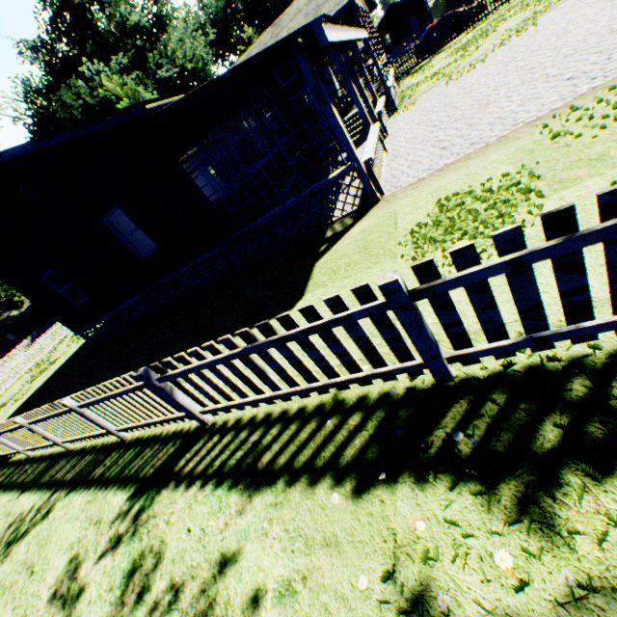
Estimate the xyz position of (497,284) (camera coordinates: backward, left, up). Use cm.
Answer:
(-345, -212, 26)

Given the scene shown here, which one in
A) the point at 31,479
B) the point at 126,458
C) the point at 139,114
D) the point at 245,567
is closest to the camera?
the point at 245,567

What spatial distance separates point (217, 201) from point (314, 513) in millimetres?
8373

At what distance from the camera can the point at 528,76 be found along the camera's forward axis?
7.77 meters

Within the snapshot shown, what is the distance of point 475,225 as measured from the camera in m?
4.39

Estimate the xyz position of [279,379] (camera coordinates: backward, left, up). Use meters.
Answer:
(-4.51, 0.43, -1.04)

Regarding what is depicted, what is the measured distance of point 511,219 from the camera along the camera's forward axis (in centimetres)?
403

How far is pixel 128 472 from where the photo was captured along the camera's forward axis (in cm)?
500

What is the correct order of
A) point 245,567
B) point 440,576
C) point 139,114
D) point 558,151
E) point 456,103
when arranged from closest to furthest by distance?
point 440,576
point 245,567
point 558,151
point 139,114
point 456,103

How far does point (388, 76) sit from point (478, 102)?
37.6 ft

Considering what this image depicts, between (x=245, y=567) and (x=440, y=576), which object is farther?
(x=245, y=567)

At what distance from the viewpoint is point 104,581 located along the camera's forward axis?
3584 mm

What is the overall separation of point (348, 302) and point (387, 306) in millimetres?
2402

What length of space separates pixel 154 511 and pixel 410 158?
9.36m

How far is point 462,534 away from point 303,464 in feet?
5.19

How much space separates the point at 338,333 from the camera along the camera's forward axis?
4492 millimetres

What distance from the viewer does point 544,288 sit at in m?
3.07

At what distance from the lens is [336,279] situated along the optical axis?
575 cm

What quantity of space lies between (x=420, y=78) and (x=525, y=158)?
56.4ft

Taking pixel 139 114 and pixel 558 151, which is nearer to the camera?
pixel 558 151

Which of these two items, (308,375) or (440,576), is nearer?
(440,576)

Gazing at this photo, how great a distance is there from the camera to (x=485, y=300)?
7.77ft

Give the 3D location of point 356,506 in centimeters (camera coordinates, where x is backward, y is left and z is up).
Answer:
(-258, -40, -166)
